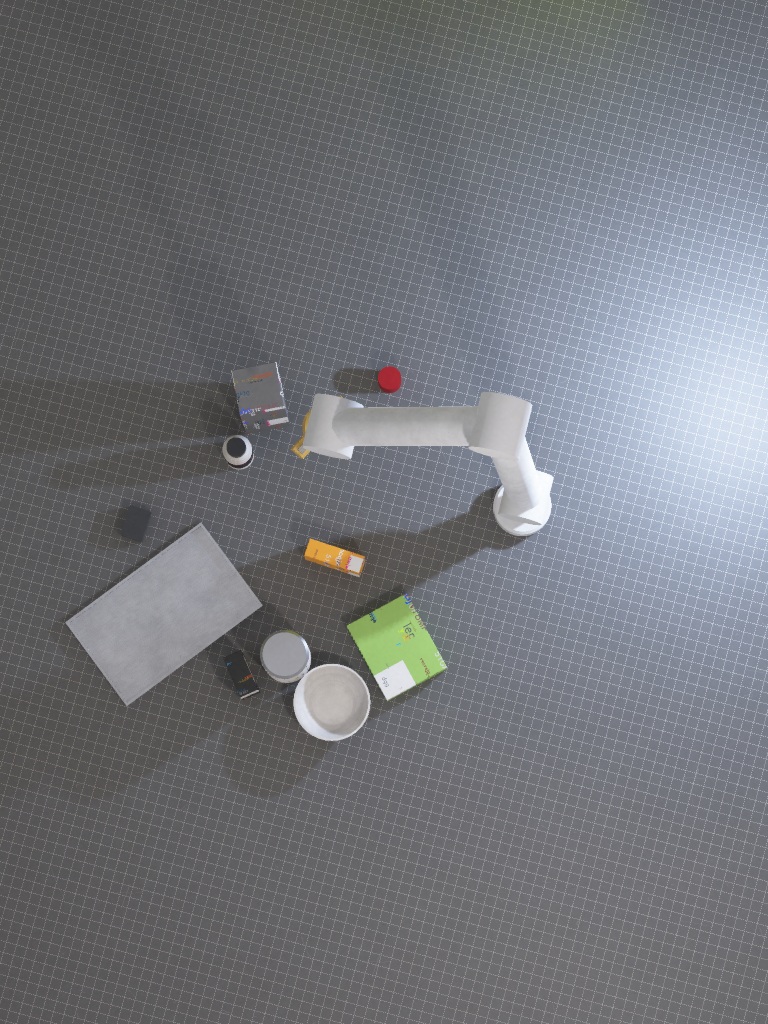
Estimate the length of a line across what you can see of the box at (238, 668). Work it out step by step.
Real span ≈ 6.8 cm
Endpoints: (232, 654), (250, 695)
Span in the image = √((250 − 232)² + (695 − 654)²) = 45 px
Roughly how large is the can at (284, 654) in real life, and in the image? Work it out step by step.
Real span ≈ 7.8 cm
Endpoints: (267, 637), (304, 674)
Span in the image = √((304 − 267)² + (674 − 637)²) = 52 px
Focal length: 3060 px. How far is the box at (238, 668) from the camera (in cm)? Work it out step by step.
Depth = focal length × real span ÷ span in the image = 3060 × 6.8 ÷ 45 = 462.4 cm
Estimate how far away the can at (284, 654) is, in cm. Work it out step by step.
Depth = focal length × real span ÷ span in the image = 3060 × 7.8 ÷ 52 = 459.0 cm
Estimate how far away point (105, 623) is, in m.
4.73
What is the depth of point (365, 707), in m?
4.68
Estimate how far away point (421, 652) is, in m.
4.69
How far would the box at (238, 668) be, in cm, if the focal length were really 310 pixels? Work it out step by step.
Depth = focal length × real span ÷ span in the image = 310 × 6.8 ÷ 45 = 46.8 cm
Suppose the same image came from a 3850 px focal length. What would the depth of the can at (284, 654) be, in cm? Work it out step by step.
Depth = focal length × real span ÷ span in the image = 3850 × 7.8 ÷ 52 = 577.5 cm
